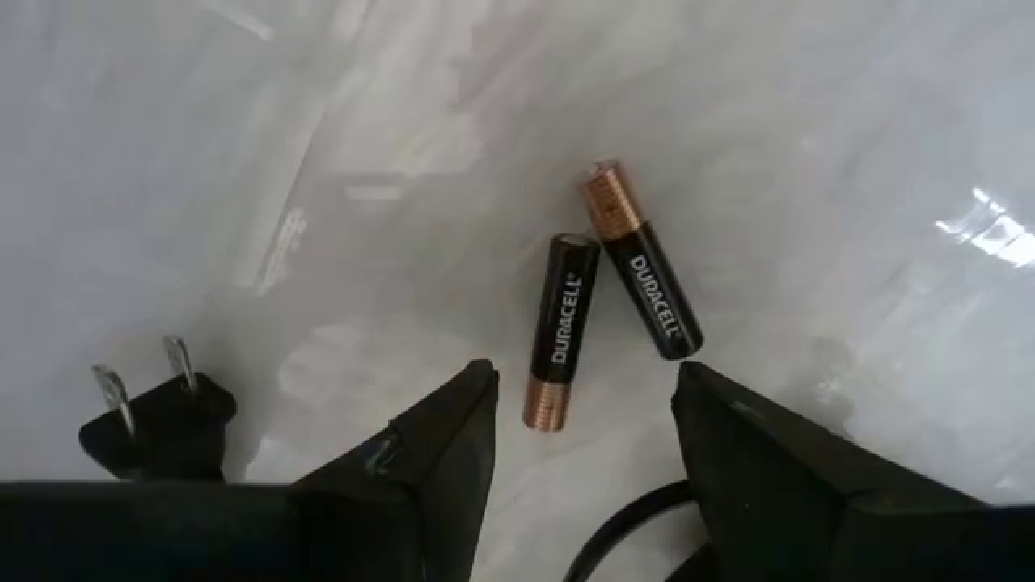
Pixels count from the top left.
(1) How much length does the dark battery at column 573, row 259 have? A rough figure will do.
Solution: ~0.05 metres
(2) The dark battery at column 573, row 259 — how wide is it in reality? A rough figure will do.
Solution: ~0.01 metres
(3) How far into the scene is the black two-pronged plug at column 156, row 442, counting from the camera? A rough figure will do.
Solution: ~0.12 metres
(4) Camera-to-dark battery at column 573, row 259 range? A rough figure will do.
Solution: ~0.11 metres
